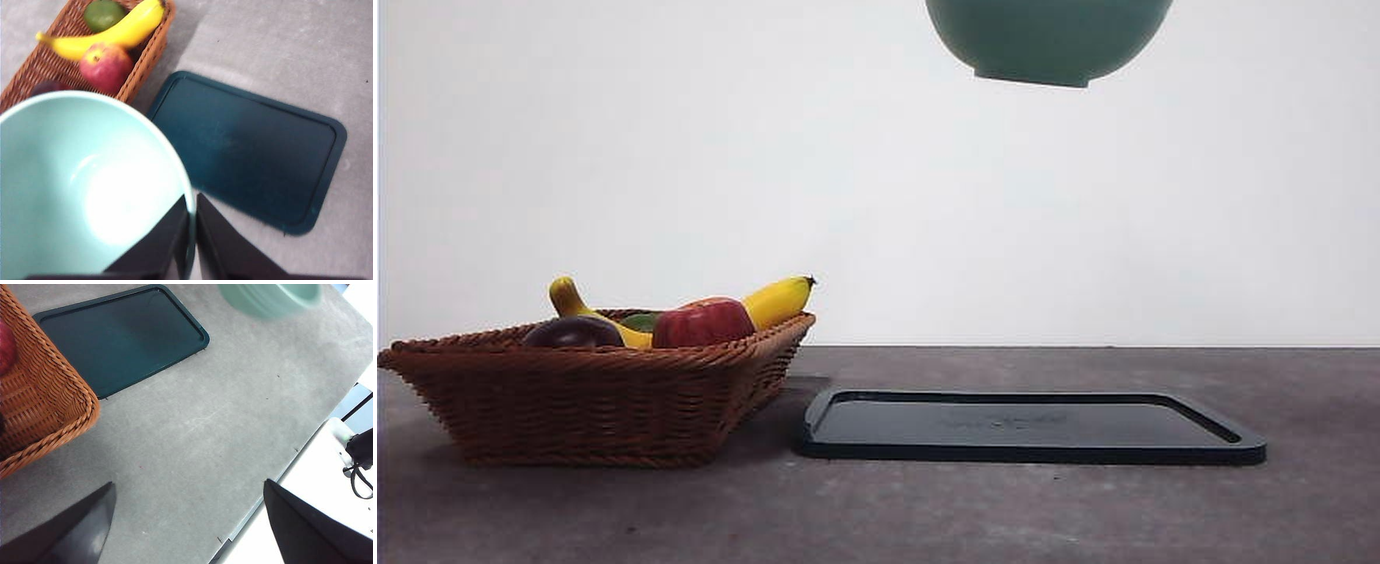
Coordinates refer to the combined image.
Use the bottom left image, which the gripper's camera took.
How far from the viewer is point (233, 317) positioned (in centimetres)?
57.8

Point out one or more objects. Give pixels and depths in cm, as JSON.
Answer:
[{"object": "basket", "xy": [35, 401], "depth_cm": 33.1}]

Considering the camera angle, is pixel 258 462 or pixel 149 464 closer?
pixel 149 464

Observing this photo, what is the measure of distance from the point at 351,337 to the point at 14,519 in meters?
0.853

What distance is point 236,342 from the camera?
543 mm

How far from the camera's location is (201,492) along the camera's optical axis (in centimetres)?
37.1

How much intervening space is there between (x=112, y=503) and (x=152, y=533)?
0.226 metres

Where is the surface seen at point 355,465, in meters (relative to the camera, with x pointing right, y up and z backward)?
(0.309, -0.078, -0.501)

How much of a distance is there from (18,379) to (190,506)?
0.273 meters

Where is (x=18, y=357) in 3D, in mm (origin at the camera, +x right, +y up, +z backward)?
(-218, 84, -336)

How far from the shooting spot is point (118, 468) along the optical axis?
0.341 meters

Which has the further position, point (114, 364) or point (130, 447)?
point (114, 364)

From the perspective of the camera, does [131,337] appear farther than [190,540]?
Yes

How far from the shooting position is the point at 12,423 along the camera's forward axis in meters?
0.310

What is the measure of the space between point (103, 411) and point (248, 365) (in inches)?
11.84

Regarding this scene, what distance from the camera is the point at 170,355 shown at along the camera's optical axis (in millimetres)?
455

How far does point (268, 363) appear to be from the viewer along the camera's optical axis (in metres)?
0.553

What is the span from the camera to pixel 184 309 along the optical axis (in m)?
0.516
